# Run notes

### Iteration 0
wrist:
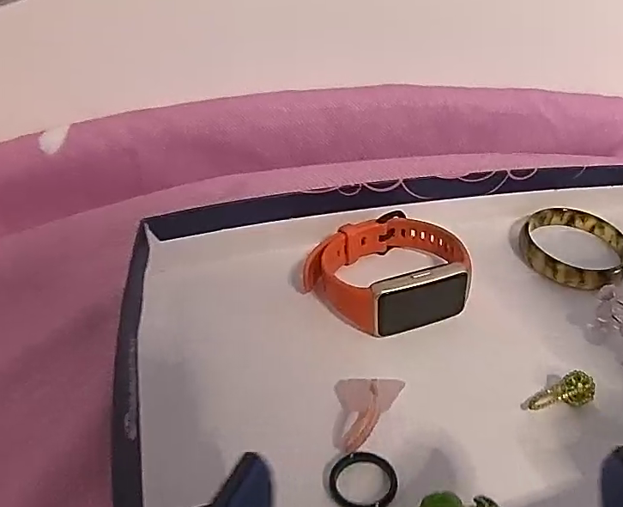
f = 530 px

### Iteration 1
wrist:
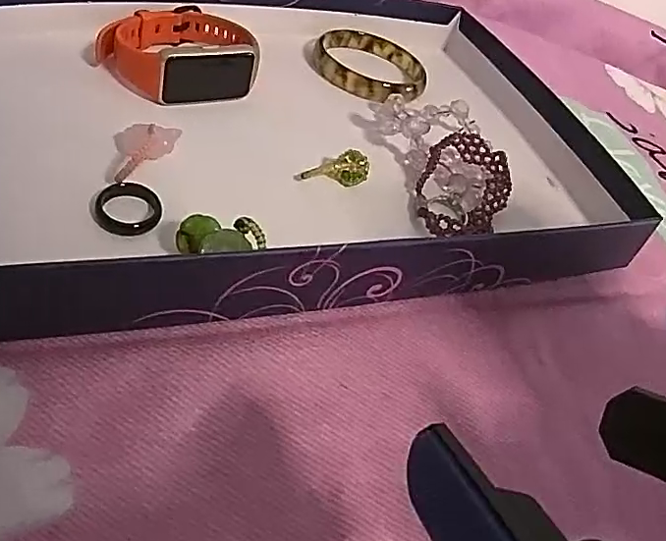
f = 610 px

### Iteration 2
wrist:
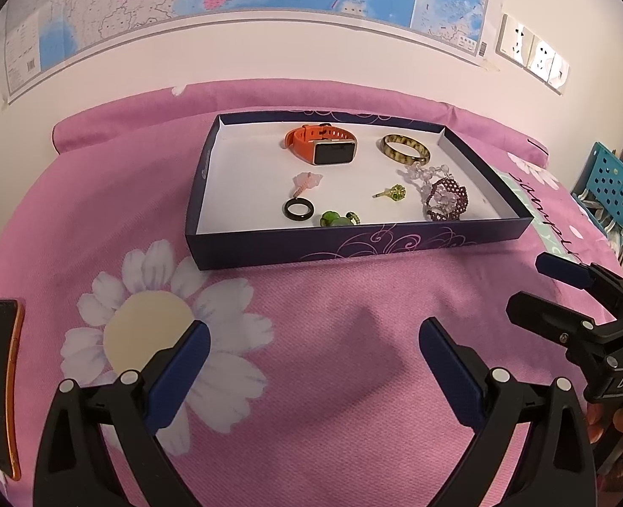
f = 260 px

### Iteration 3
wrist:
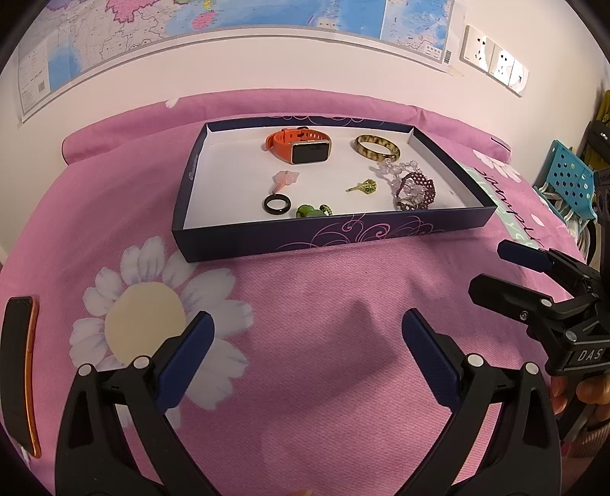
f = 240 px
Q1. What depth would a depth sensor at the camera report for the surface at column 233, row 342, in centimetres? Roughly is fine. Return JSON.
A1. {"estimate_cm": 12}

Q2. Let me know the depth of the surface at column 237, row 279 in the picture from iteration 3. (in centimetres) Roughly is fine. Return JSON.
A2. {"estimate_cm": 14}

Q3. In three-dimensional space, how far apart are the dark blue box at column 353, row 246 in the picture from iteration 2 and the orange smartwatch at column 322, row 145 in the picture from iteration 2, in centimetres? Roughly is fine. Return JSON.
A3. {"estimate_cm": 11}

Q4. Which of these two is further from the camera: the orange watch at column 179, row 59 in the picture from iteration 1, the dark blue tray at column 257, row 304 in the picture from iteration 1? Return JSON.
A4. {"estimate": "orange watch"}

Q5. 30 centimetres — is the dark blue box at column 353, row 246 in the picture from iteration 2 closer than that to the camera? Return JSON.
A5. {"estimate": true}

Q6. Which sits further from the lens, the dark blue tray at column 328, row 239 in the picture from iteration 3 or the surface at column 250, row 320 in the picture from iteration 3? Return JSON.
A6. {"estimate": "dark blue tray at column 328, row 239 in the picture from iteration 3"}

